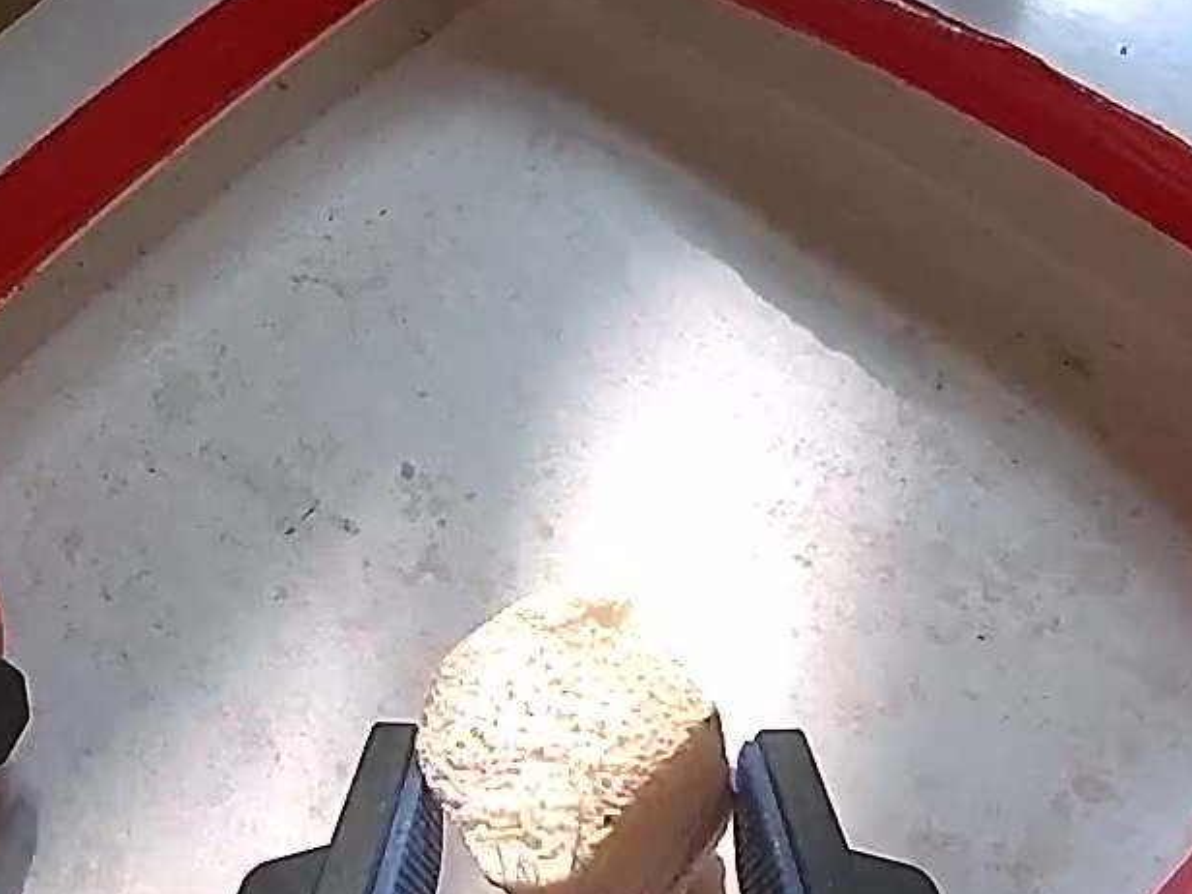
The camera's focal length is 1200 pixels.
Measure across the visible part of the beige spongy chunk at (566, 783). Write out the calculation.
True size ≈ 2.8 cm
Opposite edges: (474, 862), (692, 677)
Size in the image = √((692 - 474)² + (862 - 677)²) = 286 px
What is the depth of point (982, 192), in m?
0.166
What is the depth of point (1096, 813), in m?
0.125
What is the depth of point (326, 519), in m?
0.173
